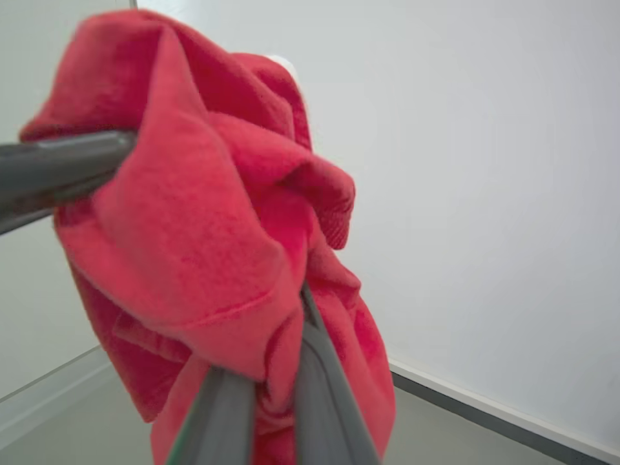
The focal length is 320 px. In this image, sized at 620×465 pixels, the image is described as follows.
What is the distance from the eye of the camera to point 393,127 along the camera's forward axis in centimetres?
58.6

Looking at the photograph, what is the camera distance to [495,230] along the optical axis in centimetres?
54.3

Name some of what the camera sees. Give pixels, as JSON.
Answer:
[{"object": "fabric", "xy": [204, 258]}]

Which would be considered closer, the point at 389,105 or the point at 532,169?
the point at 532,169

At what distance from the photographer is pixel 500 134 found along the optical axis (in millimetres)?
501

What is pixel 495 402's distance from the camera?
2.061ft

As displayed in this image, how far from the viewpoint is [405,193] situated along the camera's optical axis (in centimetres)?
60.8

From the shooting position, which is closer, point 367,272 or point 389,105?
point 389,105

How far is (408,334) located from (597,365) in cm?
31.2

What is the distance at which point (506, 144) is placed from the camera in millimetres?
501

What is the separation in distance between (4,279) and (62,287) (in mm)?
102

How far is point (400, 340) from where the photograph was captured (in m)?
0.717

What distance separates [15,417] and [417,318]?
2.762 ft

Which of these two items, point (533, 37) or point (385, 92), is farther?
point (385, 92)

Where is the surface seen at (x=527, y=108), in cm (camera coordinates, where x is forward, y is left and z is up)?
(47.3, -30.4, 17.3)

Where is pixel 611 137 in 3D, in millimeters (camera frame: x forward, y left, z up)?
(431, -388, 123)

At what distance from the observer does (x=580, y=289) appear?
0.498m

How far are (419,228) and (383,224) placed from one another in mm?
70
